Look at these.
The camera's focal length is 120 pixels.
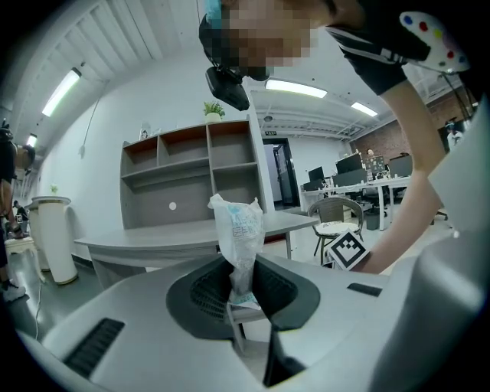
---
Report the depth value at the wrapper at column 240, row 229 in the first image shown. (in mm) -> roughly 99 millimeters
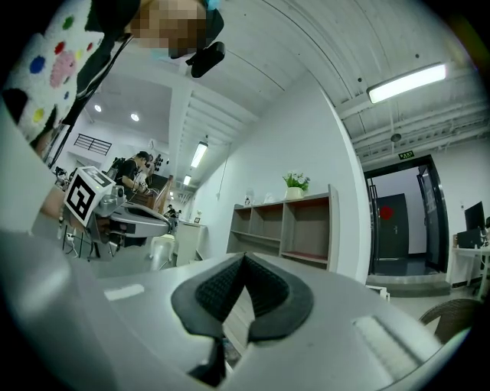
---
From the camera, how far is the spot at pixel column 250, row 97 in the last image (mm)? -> roughly 1439 millimeters
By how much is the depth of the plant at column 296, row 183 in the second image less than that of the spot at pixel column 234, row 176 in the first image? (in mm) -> 116 millimeters
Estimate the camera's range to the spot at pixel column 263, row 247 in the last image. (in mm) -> roughly 835 millimeters
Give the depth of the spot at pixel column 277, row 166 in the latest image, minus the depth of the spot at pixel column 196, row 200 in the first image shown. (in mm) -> 279 millimeters
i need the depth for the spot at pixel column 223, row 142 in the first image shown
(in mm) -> roughly 730 millimeters
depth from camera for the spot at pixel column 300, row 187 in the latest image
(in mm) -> roughly 619 millimeters
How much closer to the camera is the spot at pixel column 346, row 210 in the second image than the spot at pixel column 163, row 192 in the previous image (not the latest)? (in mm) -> 220 millimeters
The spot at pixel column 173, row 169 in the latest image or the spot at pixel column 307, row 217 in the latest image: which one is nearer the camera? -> the spot at pixel column 307, row 217 in the latest image
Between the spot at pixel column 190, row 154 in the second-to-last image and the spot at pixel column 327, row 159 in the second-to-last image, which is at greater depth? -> the spot at pixel column 327, row 159 in the second-to-last image
